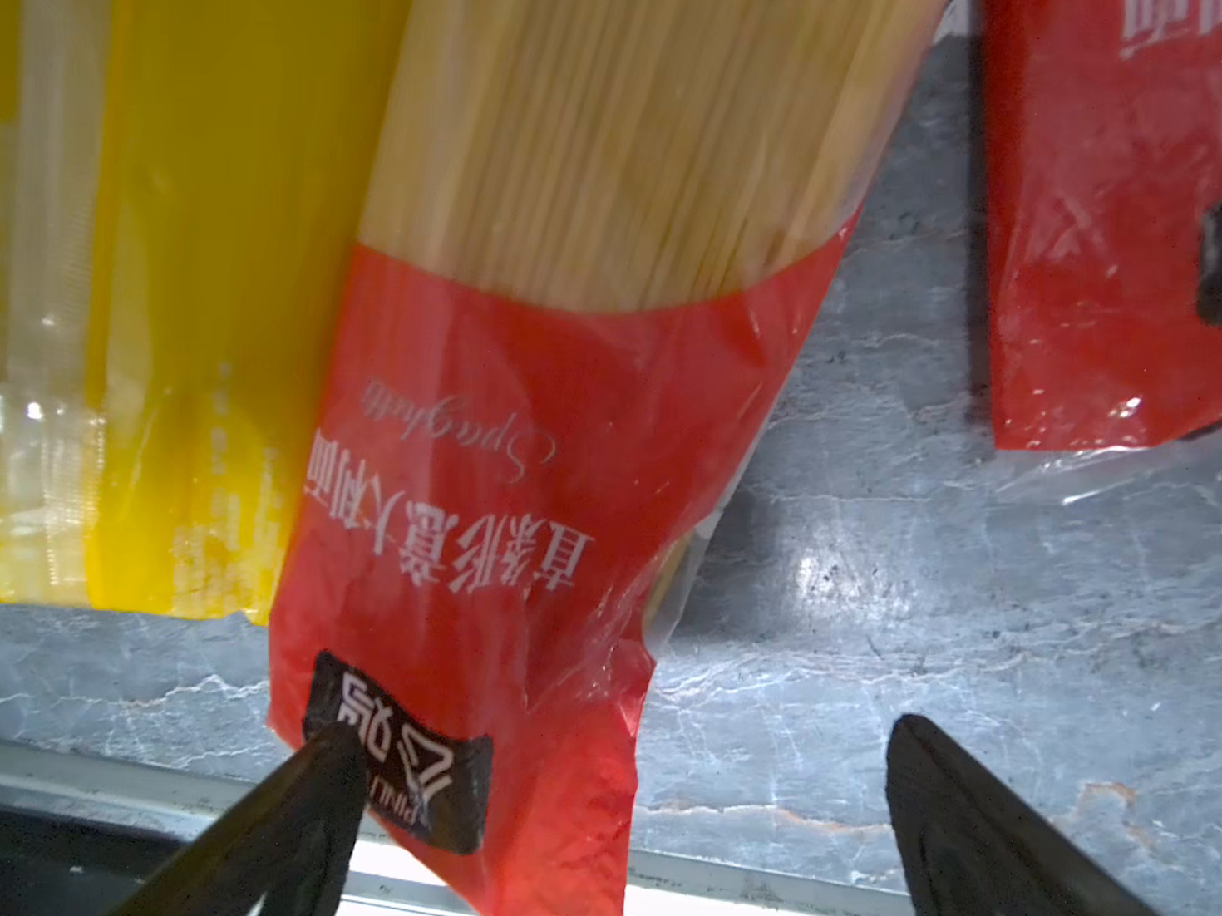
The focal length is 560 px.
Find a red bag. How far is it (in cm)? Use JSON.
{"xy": [1204, 105], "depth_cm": 8.7}
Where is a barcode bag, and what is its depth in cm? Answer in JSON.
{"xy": [634, 130], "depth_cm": 7.7}
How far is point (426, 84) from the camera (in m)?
0.080
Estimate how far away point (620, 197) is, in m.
0.079
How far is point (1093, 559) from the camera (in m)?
0.130
